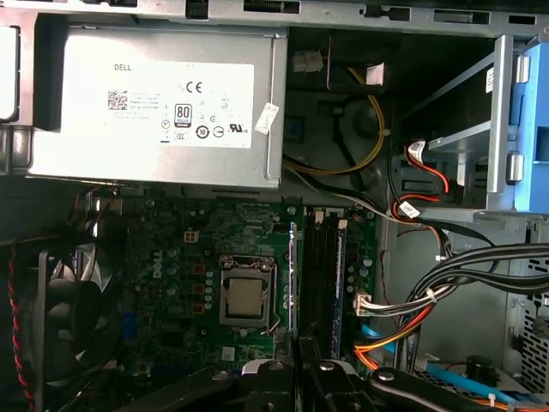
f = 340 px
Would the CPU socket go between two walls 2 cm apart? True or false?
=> False.
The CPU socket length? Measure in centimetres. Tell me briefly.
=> around 6.6 cm
